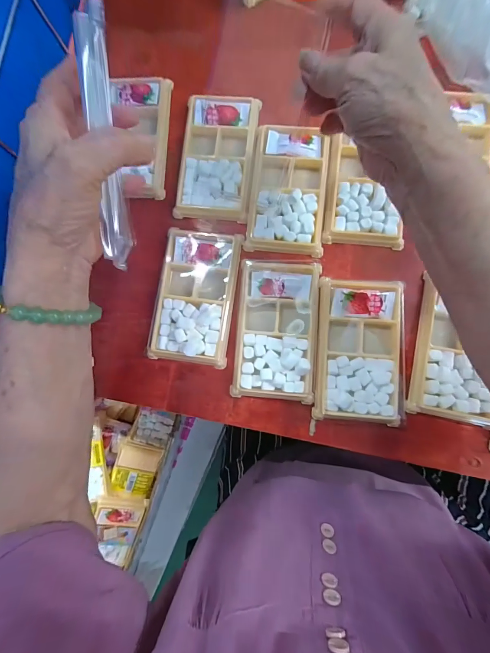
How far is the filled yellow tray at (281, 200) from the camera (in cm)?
31.4
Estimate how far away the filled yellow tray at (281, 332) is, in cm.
29.7
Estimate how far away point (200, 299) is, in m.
0.30
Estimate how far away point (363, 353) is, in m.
0.28
